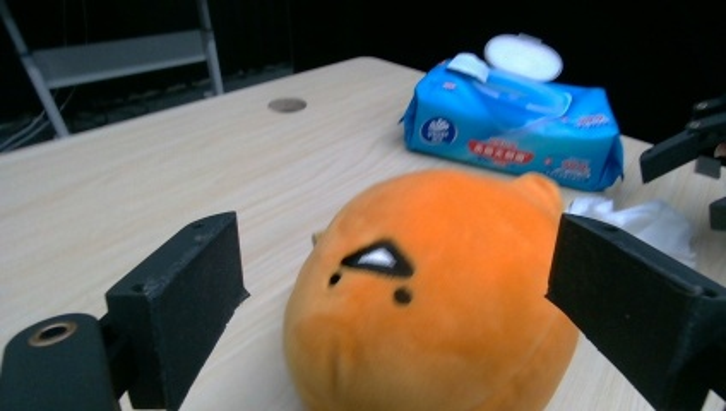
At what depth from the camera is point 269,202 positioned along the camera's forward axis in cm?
31.7

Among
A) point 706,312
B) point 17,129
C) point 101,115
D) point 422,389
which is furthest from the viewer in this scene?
point 101,115

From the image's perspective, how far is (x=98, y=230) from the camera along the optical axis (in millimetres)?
281

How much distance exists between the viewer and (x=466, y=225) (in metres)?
0.140

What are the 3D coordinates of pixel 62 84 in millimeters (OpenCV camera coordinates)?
(-1309, -527, 1604)

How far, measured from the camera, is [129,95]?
1.948m

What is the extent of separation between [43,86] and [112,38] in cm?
38.1

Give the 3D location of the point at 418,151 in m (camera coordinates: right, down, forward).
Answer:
(0.059, -0.058, 0.399)

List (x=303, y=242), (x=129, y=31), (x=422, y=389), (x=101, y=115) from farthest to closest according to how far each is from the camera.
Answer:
(x=101, y=115) > (x=129, y=31) > (x=303, y=242) > (x=422, y=389)

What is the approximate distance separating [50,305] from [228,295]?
214 mm

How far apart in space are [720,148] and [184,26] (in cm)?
216.8

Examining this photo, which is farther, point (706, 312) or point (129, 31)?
point (129, 31)

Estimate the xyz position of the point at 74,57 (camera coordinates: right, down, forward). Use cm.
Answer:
(-125.5, -64.6, 160.2)

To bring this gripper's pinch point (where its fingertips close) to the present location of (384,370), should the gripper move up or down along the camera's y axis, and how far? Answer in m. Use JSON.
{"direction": "down", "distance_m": 0.043}

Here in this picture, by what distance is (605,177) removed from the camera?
343 mm

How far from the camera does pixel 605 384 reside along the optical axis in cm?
20.3

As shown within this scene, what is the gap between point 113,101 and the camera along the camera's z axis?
75.29 inches

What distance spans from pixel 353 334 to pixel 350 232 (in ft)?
0.141

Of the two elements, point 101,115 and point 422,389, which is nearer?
point 422,389

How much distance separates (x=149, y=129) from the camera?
0.413m

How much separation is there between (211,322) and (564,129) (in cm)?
34.5

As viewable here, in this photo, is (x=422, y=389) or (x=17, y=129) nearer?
(x=422, y=389)

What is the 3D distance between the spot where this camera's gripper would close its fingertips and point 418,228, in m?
0.026

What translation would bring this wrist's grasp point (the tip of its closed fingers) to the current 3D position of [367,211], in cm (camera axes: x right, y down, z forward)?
(-0.8, -0.5, 3.9)

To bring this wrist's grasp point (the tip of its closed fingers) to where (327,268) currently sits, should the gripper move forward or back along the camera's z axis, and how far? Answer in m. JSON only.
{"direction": "forward", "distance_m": 0.026}

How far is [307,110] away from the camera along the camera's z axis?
47.2 cm

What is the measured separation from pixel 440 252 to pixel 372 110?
1.241 feet
